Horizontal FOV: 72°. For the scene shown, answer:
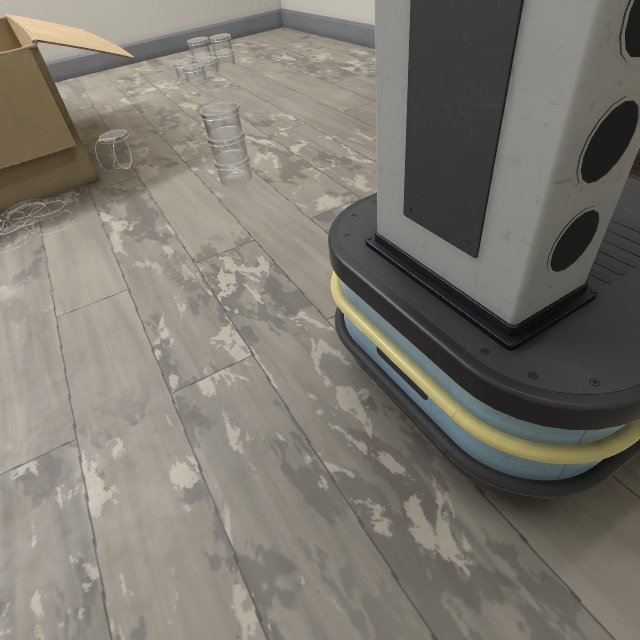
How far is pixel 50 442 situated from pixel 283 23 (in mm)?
3040

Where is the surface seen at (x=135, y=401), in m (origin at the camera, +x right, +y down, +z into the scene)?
(-0.307, 0.135, 0.728)

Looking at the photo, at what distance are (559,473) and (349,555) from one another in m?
0.255

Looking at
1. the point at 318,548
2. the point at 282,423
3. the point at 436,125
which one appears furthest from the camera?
the point at 282,423

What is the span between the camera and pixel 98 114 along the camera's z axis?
6.257 feet

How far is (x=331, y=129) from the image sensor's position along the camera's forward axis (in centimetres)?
150.4

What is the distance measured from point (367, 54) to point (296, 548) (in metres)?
2.291

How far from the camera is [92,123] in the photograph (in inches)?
71.84

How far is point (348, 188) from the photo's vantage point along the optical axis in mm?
1185

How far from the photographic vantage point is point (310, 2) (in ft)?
8.319

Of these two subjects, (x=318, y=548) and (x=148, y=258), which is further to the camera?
(x=148, y=258)

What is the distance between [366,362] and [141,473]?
361 millimetres

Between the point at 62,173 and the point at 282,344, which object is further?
the point at 62,173

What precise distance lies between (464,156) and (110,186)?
128.3 cm

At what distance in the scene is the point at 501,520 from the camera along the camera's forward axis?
534 mm

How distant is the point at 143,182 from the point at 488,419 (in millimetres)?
1270

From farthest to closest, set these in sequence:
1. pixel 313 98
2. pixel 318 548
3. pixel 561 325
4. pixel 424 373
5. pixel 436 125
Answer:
pixel 313 98, pixel 318 548, pixel 424 373, pixel 561 325, pixel 436 125

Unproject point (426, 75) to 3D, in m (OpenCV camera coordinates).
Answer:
(0.088, -0.202, 0.362)

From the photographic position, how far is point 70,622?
50.3 cm

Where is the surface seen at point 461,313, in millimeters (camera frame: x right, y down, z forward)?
(144, -7, 445)

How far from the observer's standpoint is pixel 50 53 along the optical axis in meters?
2.350

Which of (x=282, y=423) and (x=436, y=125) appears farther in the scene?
(x=282, y=423)

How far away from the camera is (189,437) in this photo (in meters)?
0.666
